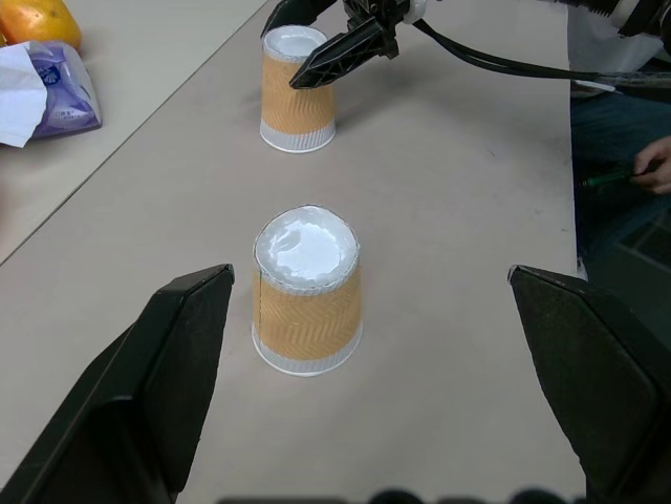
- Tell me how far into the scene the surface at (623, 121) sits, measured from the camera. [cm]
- ~90.6 cm
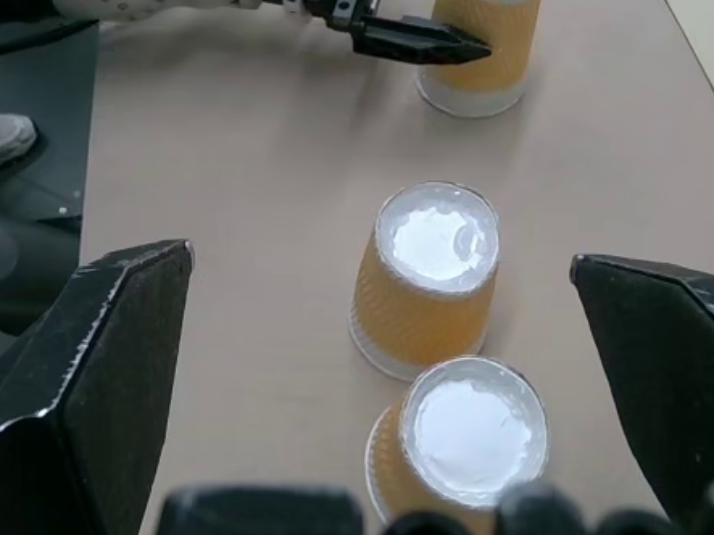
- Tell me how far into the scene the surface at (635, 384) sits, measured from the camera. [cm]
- ~8.8 cm
